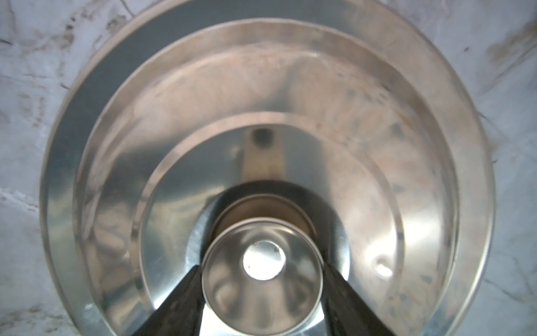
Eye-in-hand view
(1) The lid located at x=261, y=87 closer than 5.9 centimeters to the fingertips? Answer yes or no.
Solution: no
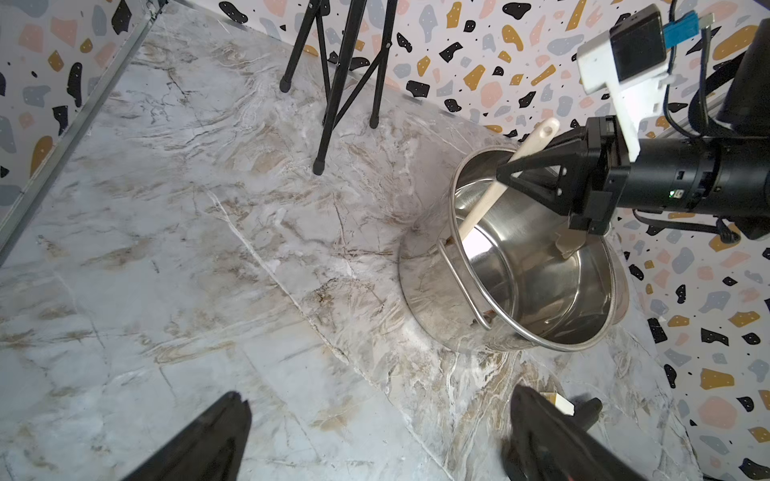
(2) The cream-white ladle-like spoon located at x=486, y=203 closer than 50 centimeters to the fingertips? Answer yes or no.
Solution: yes
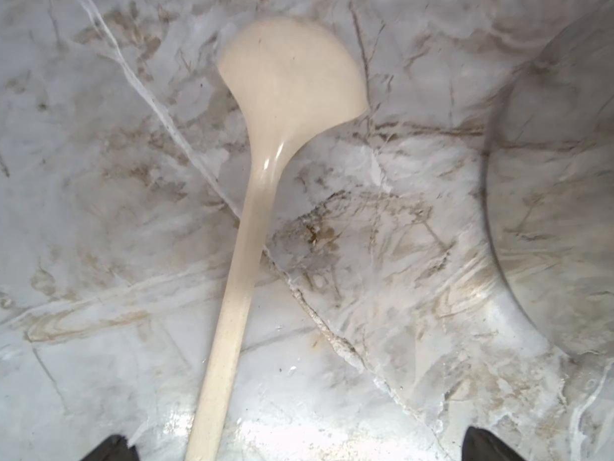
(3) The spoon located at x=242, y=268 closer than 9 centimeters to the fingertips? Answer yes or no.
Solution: no
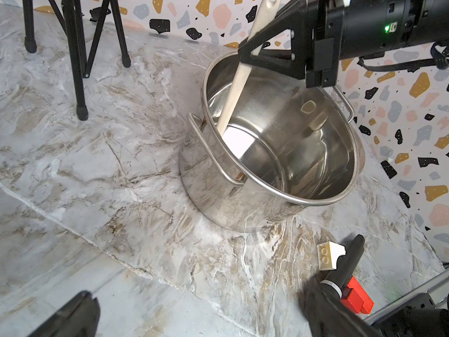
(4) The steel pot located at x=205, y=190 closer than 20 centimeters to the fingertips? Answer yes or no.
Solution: no
